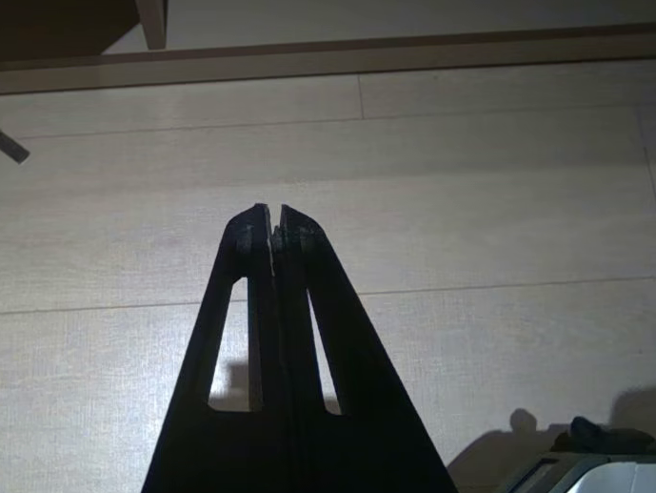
the spot at (115, 71) depth from viewpoint: 643 mm.
nearer to lens (the spot at (537, 465) / the spot at (610, 282)): The spot at (537, 465).
viewer distance to the spot at (604, 15): 695 mm.
